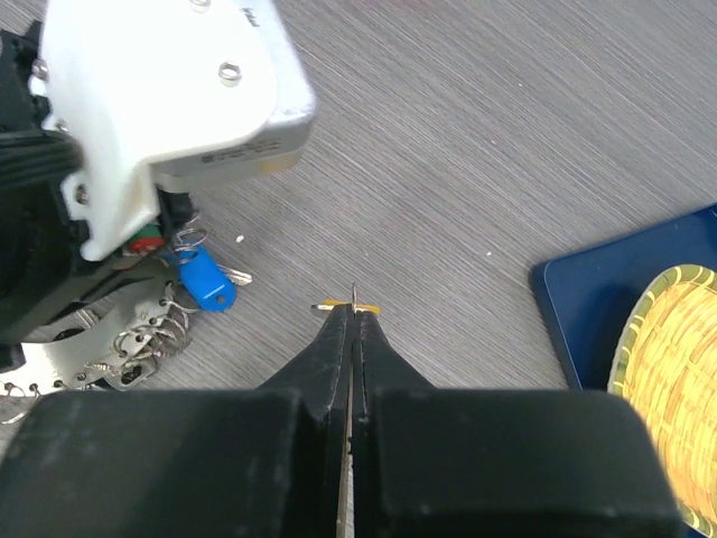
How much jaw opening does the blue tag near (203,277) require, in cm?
2.1 centimeters

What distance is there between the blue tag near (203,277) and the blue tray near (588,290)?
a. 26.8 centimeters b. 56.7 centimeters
a.

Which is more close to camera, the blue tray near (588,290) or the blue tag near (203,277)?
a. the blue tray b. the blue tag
b.

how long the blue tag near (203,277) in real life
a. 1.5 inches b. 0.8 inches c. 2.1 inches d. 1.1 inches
a.

